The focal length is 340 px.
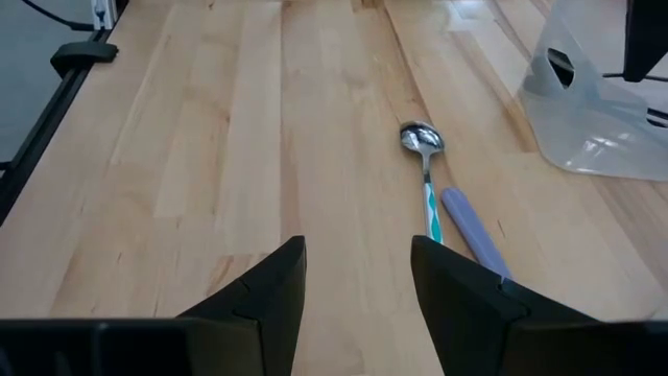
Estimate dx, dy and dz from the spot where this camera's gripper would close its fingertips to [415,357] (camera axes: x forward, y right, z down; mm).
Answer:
(83, 37, 77)

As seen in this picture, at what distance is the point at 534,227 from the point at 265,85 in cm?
27.0

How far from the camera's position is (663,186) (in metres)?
0.274

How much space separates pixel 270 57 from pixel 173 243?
0.230 m

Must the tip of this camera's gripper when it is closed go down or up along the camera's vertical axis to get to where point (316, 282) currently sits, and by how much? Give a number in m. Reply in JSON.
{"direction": "down", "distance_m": 0.041}

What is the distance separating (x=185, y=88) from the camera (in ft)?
1.090

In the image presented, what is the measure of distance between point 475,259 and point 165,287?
0.670 ft

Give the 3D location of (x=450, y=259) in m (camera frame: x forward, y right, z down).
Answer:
(0.087, 0.030, 0.018)

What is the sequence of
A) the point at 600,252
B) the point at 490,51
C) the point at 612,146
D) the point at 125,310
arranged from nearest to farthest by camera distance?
the point at 125,310 < the point at 600,252 < the point at 612,146 < the point at 490,51

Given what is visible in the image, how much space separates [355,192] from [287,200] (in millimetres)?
52

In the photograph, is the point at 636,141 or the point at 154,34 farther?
the point at 154,34

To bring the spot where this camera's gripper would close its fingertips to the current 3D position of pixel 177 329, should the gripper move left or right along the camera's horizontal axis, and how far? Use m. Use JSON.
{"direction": "left", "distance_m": 0.026}

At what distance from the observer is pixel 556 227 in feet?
0.813

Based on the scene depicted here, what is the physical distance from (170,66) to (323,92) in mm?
166

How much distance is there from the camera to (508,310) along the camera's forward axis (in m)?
0.062

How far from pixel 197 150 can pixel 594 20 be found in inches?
20.35

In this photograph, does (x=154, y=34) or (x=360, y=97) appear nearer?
(x=360, y=97)

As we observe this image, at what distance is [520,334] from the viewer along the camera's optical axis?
57mm

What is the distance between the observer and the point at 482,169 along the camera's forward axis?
0.279m

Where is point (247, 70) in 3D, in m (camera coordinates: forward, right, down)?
(0.353, -0.089, -0.125)

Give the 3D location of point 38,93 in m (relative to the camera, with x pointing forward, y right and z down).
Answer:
(0.323, -0.284, -0.093)

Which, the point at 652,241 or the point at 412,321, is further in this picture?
the point at 652,241

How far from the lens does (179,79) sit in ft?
1.116

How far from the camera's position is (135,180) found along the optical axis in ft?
0.862

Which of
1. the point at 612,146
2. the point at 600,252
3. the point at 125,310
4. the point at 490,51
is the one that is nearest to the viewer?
the point at 125,310

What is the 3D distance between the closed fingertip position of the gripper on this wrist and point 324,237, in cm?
13.0

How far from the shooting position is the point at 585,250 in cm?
23.7
